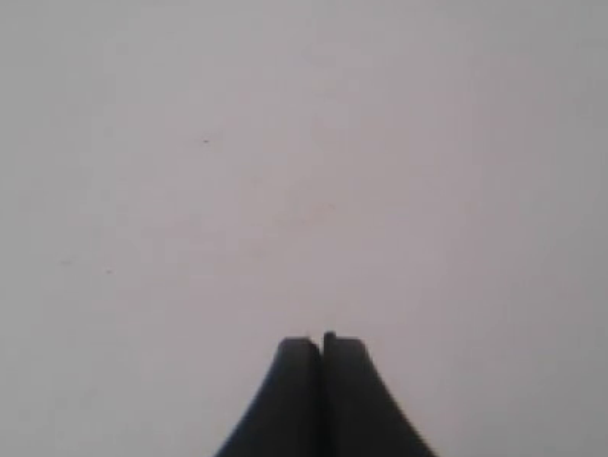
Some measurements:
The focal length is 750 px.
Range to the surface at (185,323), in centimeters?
approximately 25.4 cm

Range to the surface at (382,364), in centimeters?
approximately 23.9 cm

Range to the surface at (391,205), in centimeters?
approximately 28.3 cm

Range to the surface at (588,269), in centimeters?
approximately 25.7 cm

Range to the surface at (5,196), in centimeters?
approximately 30.0 cm

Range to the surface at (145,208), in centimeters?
approximately 29.1 cm

